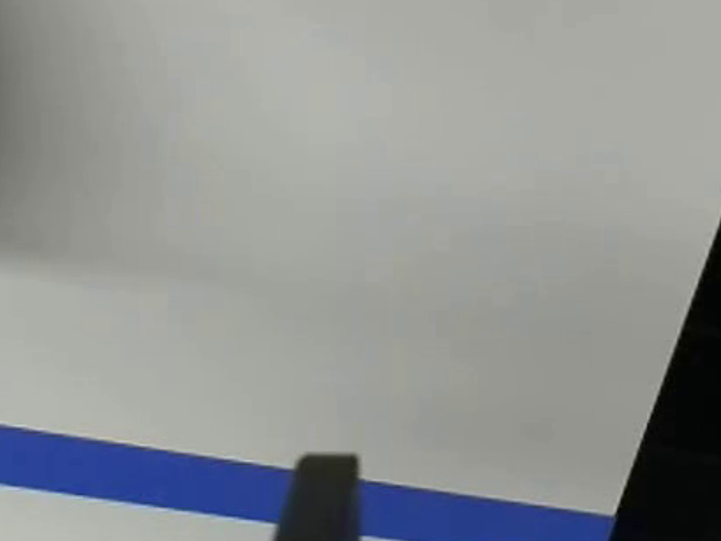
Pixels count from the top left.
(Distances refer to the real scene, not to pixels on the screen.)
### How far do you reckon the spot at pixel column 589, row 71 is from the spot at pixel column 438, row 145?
My estimate is 5.3 cm.

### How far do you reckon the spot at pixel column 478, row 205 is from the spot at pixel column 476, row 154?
My estimate is 1.7 cm.

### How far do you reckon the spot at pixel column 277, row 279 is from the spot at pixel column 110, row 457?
My estimate is 9.1 cm.

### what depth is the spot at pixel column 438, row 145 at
Its depth is about 41.4 cm.

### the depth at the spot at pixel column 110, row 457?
It's about 45.9 cm away.

